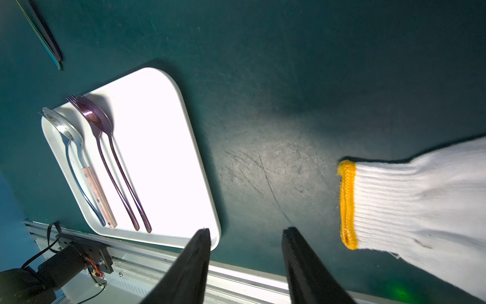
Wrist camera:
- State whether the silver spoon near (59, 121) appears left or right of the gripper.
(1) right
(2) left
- 2
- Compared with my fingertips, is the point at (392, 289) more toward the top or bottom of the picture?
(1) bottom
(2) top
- 1
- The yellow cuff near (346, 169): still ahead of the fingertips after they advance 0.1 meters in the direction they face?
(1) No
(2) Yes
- 1
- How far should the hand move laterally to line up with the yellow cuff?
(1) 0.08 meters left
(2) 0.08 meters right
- 2
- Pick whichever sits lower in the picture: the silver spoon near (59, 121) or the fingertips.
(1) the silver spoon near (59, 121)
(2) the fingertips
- 2
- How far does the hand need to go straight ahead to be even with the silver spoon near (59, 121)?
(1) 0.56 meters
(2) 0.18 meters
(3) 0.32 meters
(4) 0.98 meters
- 2
